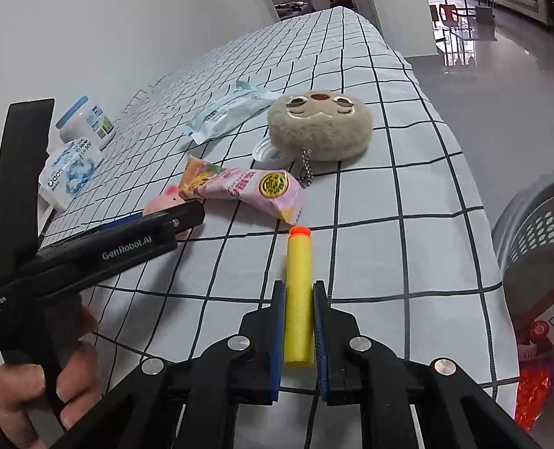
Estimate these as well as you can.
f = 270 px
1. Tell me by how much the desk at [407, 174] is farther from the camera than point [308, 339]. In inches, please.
roughly 2.2 inches
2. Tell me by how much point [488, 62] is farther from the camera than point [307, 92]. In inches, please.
roughly 49.0 inches
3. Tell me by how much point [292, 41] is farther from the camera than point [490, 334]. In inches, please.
roughly 16.6 inches
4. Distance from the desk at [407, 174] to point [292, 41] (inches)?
roughly 20.2 inches
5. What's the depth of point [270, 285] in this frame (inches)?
roughly 5.9 inches
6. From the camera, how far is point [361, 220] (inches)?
roughly 6.0 inches
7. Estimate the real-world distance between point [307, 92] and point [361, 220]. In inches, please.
roughly 4.1 inches
